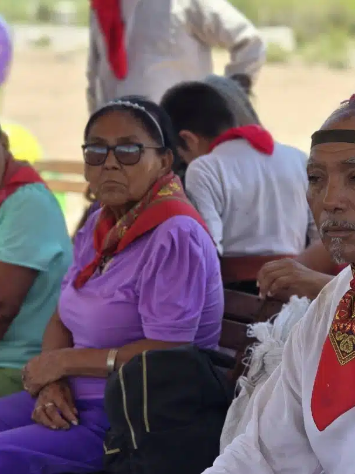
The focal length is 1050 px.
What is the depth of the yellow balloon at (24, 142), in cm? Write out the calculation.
Endpoints: (7, 121), (31, 163)
True span ≈ 30.4 cm
Span in pixels = √((31 - 7)² + (163 - 121)²) = 48 px
Depth = focal length · true span / span in pixels = 1050 · 30.4 / 48 = 665.0 cm
